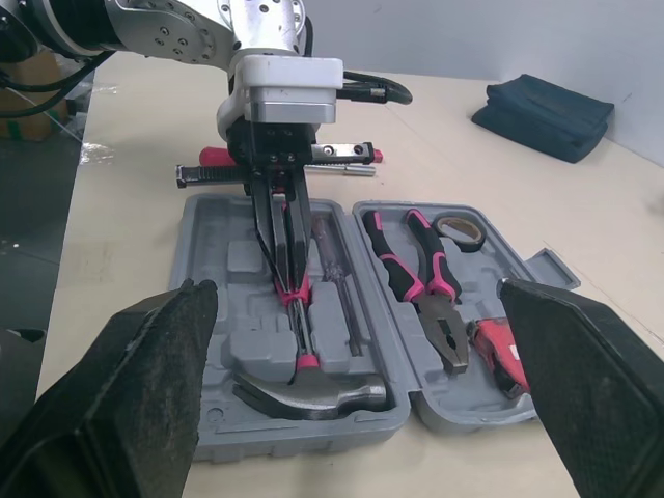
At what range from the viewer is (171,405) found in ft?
0.227

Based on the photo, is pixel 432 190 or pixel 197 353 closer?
pixel 197 353

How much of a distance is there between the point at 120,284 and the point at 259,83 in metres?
0.147

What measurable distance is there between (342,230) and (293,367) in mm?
125

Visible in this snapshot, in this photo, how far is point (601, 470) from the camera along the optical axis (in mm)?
64

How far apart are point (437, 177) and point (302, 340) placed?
294mm

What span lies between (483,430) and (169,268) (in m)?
0.205

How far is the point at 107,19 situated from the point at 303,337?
24.4 centimetres

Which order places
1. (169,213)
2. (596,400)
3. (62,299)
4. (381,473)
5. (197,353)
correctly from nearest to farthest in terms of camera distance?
(596,400), (197,353), (381,473), (62,299), (169,213)

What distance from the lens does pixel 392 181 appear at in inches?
16.70

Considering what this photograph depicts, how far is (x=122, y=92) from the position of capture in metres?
0.494

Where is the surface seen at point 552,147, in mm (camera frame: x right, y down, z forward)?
(324, -154, 600)

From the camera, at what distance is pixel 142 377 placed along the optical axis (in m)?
0.060

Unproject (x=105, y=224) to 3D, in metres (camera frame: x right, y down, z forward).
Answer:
(-0.162, -0.019, 0.289)

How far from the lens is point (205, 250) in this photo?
272 millimetres

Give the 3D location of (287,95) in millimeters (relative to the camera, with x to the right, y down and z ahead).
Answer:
(-21, -74, 194)

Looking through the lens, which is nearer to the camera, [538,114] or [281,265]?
[281,265]

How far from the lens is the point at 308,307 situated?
0.243 meters

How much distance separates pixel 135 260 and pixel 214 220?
0.061 metres

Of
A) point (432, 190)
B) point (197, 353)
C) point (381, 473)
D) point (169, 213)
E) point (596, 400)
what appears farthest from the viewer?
point (432, 190)

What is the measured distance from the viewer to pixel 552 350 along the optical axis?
0.078 m

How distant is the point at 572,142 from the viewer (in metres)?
0.584

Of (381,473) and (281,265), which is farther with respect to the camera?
(281,265)
